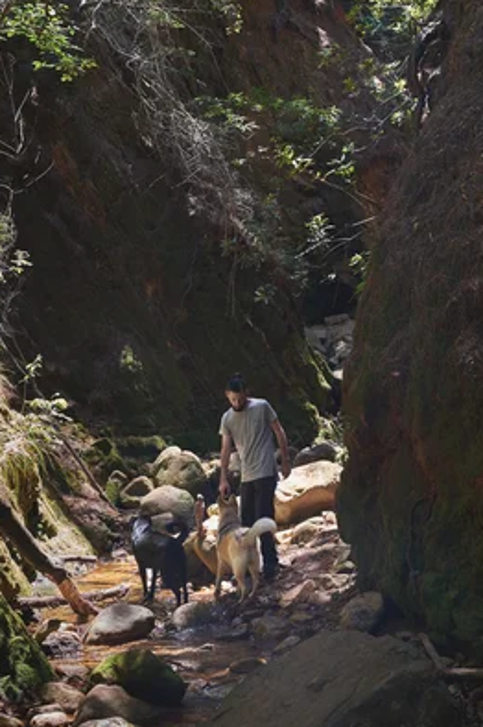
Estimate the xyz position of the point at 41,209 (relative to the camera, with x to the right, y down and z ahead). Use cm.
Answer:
(-288, -222, 1669)

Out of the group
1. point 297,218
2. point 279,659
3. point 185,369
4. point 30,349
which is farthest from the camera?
point 297,218

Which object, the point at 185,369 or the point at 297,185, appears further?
the point at 297,185

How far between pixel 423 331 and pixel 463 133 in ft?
5.54

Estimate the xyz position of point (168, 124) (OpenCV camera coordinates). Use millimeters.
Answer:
(-1145, -3750, 18124)

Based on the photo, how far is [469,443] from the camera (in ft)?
23.2

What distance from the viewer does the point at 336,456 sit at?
48.7 ft

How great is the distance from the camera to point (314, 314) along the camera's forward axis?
969 inches

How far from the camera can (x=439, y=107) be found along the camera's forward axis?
8.99 metres

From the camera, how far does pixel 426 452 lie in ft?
24.5

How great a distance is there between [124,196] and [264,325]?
10.9 feet

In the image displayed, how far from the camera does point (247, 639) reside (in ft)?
29.4

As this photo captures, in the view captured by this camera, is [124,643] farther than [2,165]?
No

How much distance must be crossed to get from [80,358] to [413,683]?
11634 millimetres

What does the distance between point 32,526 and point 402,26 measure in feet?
31.2

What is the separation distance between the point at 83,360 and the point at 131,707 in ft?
31.8

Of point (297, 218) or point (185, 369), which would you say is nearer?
point (185, 369)

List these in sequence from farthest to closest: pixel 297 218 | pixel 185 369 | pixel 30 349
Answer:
pixel 297 218 → pixel 185 369 → pixel 30 349

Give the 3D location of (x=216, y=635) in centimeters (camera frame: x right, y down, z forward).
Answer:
(-19, 212, 914)

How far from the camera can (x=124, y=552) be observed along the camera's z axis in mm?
12964

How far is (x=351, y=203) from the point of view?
2402 centimetres

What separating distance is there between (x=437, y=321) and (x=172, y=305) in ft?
37.1

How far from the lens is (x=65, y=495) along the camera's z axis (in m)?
13.3
